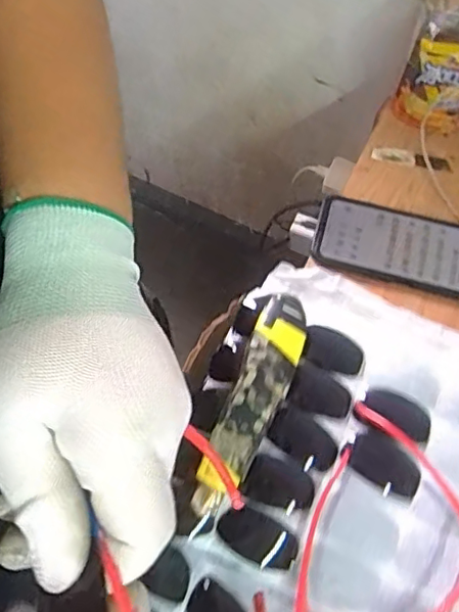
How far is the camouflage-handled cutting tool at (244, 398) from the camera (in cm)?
42.1
